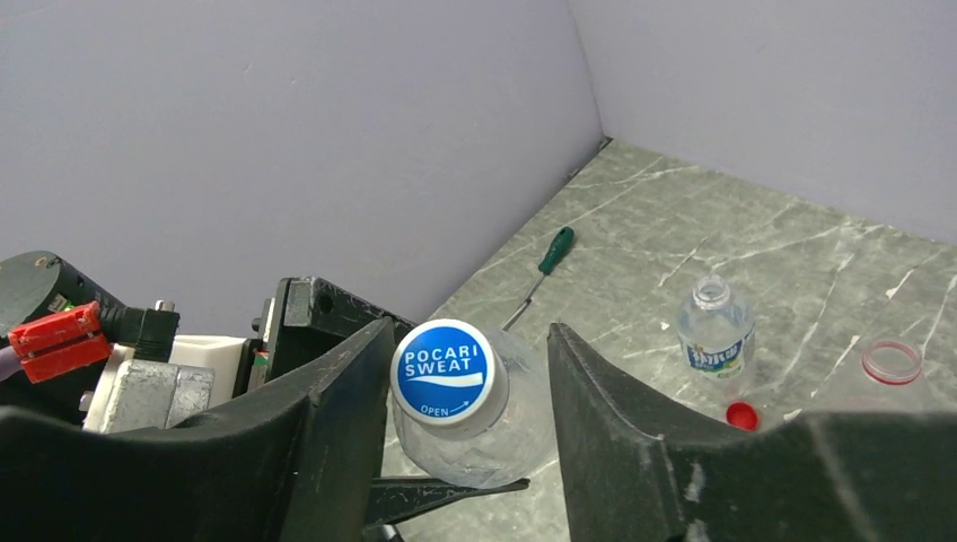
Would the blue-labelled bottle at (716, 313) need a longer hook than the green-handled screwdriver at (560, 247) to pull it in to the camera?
no
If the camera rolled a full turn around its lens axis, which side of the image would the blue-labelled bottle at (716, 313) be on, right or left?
right
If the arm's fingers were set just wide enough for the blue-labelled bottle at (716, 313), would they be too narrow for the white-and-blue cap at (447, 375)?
no
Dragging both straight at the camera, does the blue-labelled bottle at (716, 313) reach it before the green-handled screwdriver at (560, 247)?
yes
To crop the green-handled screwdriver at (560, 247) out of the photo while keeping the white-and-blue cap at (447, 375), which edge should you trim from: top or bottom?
top
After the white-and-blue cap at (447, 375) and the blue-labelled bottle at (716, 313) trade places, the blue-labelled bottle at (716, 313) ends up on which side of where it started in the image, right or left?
left
